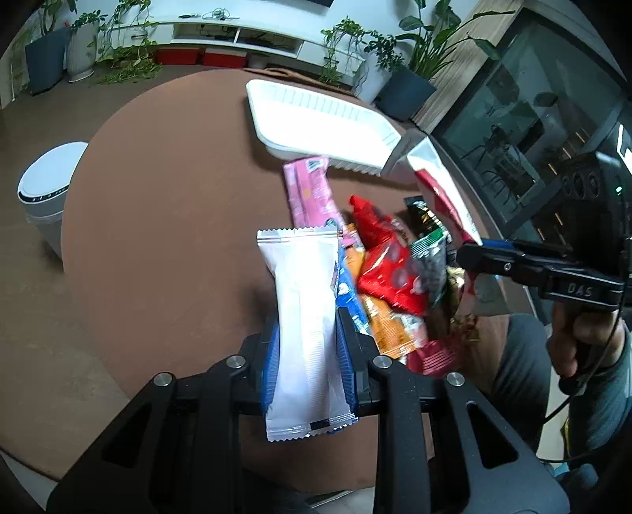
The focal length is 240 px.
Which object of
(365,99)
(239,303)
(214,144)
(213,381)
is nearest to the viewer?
(213,381)

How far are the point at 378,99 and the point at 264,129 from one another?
2487mm

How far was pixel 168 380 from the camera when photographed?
0.063 meters

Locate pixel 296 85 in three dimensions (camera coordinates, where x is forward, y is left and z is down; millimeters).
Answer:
(477, 26, -399)

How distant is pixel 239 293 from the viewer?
0.607 feet

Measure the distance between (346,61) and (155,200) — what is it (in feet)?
7.081

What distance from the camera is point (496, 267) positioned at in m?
0.155

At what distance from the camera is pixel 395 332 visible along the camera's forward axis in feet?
0.610

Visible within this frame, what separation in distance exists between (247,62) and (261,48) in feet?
0.743

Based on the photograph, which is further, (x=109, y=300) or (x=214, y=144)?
(x=214, y=144)

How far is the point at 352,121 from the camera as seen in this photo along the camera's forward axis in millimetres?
448

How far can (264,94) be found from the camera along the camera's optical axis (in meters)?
0.352

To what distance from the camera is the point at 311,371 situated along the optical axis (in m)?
0.101

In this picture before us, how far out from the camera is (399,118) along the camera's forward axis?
2.135 metres

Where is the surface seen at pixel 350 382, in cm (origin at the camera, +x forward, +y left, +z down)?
(7.3, -1.4, 4.3)

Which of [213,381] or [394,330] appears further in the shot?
[394,330]

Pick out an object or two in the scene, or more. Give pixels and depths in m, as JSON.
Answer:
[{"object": "slim white packet", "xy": [302, 316], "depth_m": 0.113}, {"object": "tabletop", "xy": [166, 198], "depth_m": 0.201}]

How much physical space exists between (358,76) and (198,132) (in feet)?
7.176
